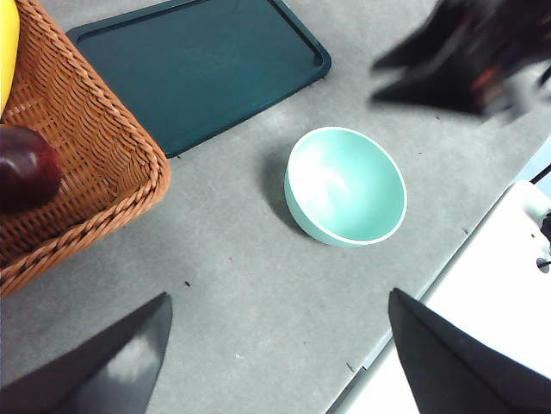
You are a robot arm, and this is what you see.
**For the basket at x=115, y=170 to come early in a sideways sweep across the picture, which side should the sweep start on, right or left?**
Left

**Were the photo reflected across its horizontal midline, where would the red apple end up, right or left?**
Left

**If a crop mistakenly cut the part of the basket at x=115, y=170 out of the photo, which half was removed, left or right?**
Left

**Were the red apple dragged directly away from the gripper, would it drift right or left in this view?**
Left

